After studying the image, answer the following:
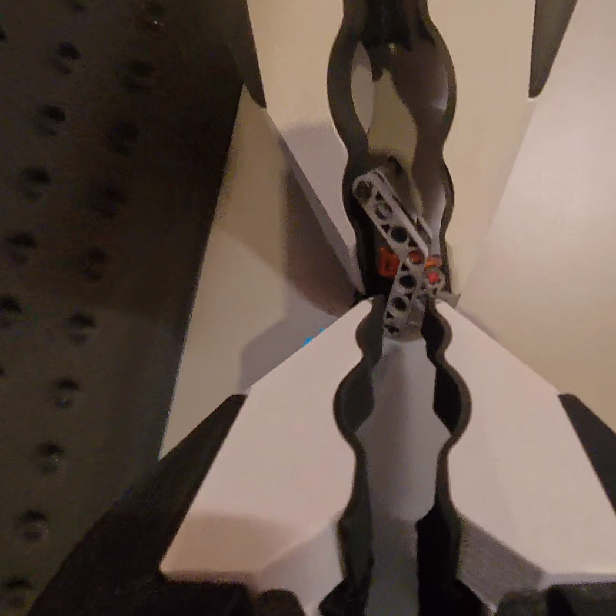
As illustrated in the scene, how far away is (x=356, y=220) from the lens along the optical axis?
0.149 m

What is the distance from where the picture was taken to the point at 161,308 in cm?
17.9

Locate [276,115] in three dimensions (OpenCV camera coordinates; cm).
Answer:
(-0.6, -5.2, 13.9)

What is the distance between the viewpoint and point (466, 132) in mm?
123

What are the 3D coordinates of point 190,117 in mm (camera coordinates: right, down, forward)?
(-38, -65, 183)

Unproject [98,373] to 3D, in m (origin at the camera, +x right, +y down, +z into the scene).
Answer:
(-0.066, 0.023, 0.172)

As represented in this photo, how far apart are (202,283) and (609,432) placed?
0.496ft

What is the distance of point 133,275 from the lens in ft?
0.577

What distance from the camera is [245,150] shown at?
19.5cm

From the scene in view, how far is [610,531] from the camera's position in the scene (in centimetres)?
5.8

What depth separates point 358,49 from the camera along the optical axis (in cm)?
16.5

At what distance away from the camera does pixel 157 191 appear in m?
0.179

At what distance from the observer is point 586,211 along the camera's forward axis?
17.2cm

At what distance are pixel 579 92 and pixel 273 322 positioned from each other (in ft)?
0.494
